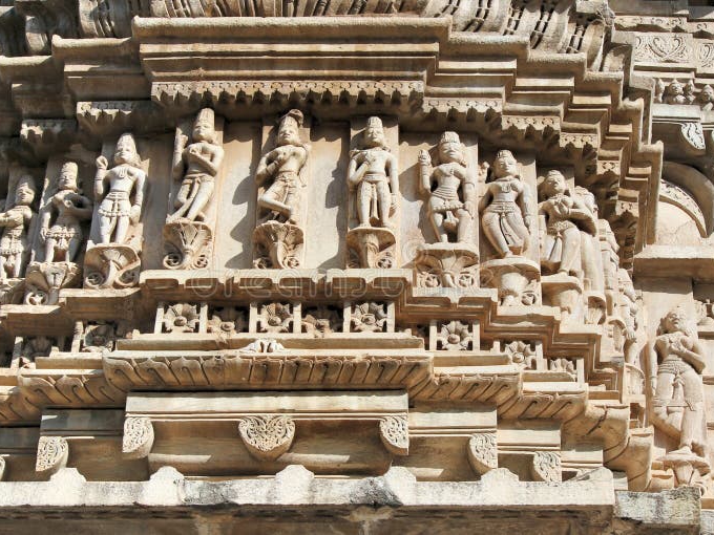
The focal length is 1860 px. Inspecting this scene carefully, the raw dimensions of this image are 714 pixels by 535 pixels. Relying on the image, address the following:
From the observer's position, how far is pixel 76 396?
1190cm

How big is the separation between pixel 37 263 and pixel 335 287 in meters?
2.20

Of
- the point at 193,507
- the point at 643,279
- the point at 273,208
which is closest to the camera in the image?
the point at 193,507

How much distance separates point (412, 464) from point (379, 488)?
1.10 m

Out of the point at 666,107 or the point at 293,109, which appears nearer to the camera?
the point at 293,109

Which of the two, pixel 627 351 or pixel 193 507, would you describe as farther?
pixel 627 351

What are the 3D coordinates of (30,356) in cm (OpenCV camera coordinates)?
(-219, 60, 1248)

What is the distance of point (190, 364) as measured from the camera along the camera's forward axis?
11.6 meters

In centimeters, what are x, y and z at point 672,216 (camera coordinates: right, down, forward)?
(263, -42, 1552)

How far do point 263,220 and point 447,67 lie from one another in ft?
6.19

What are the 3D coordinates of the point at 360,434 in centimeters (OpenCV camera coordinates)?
(2, 105, 1165)

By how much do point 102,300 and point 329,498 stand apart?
2538 millimetres

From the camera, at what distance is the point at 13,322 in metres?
12.5

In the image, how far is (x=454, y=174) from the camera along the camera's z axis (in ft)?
42.7

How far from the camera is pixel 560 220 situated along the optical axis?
13287 mm

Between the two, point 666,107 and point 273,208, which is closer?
point 273,208

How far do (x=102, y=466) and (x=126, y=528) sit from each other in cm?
100

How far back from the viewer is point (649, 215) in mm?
14806

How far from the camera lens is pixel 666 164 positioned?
16.0 metres

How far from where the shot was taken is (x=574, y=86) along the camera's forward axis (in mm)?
13702

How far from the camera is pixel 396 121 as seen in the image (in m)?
13.3

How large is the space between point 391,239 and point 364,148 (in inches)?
34.4

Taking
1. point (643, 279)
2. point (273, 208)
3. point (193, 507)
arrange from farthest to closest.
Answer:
point (643, 279) > point (273, 208) > point (193, 507)
